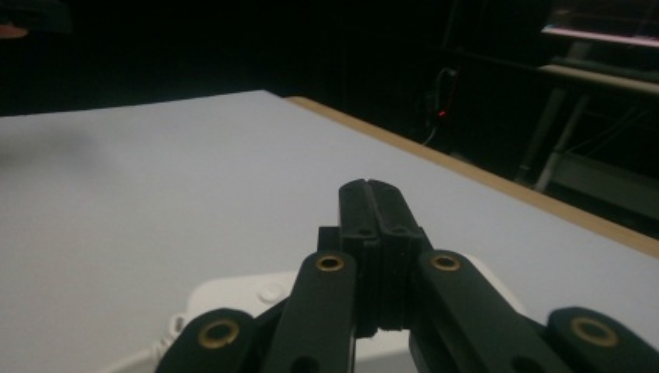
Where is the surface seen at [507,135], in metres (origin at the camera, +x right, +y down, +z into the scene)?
(1.049, -0.302, 1.964)

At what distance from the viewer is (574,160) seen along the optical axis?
161.8 cm

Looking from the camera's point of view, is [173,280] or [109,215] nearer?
[173,280]

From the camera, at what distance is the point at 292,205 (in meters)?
0.342

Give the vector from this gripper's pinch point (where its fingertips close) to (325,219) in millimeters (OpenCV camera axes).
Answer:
(-12, 23, 216)

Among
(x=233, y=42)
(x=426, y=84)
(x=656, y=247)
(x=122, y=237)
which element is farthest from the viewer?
(x=426, y=84)

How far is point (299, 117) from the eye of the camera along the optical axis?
586 mm

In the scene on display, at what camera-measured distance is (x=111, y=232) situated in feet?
0.886

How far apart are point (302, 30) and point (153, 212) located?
1358 millimetres

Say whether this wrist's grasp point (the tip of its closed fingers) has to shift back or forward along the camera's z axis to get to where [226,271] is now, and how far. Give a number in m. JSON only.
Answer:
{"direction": "forward", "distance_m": 0.141}

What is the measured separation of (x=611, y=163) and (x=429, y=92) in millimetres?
1041

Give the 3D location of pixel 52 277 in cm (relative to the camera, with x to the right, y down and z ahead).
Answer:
(-18.6, 6.1, 22.5)

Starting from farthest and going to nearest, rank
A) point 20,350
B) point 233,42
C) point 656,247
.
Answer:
point 233,42, point 656,247, point 20,350

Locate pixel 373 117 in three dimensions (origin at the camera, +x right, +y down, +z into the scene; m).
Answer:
(0.237, -0.365, 1.753)

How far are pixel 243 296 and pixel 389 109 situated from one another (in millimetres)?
1618

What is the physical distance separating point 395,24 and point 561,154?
3.306 ft

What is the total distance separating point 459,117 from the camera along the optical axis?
2.163m

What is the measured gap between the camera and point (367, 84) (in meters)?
1.689

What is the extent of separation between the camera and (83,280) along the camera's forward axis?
8.92 inches

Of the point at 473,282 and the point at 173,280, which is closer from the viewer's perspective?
the point at 473,282

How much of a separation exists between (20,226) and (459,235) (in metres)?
0.381

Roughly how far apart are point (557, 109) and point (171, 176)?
81.82 inches

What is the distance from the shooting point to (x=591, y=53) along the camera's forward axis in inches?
60.63

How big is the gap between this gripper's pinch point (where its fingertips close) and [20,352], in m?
0.205

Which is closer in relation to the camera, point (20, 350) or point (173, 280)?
point (20, 350)

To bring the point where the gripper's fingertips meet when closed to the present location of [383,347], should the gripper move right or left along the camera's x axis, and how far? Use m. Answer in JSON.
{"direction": "right", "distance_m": 0.025}

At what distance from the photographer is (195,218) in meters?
0.301
